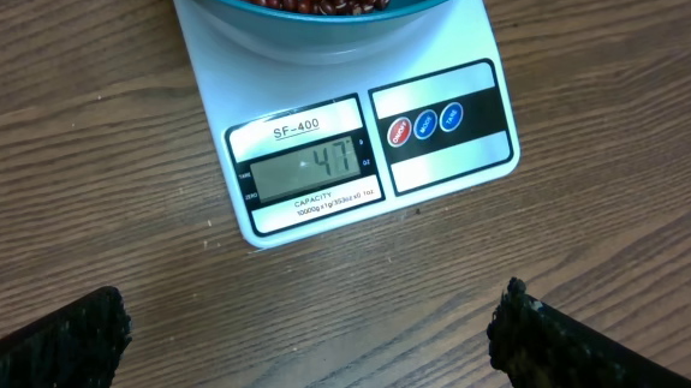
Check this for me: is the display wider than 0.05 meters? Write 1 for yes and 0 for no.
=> 0
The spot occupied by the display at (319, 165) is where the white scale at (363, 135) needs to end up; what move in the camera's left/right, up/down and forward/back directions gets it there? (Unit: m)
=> Left 0.022 meters; down 0.015 meters; back 0.002 meters.
